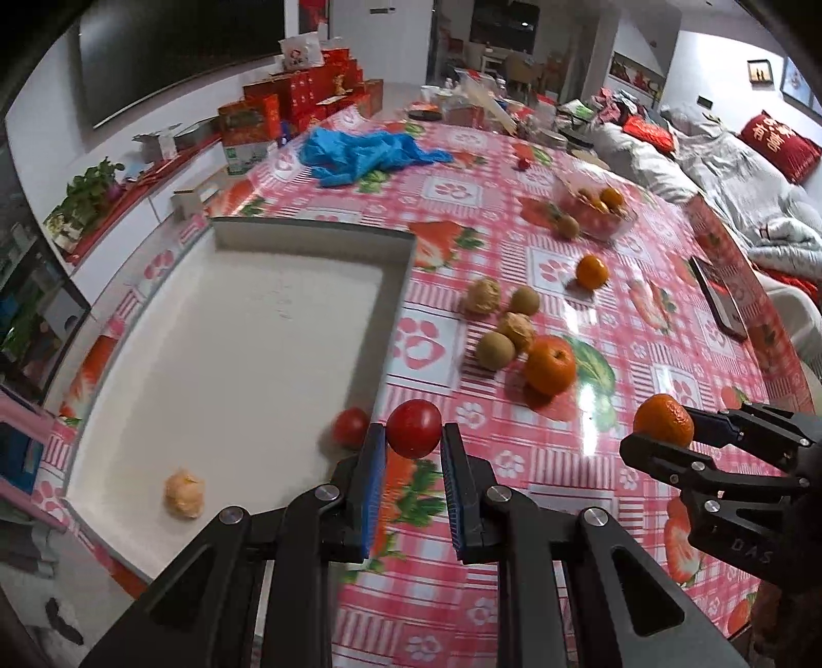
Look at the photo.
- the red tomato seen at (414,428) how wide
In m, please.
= 0.02
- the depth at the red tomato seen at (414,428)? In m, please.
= 0.11
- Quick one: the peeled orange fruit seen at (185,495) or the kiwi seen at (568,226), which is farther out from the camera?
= kiwi
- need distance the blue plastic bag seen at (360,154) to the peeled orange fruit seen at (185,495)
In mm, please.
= 407
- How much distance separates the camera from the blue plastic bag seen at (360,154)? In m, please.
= 0.35
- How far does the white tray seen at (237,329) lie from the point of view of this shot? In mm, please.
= 217
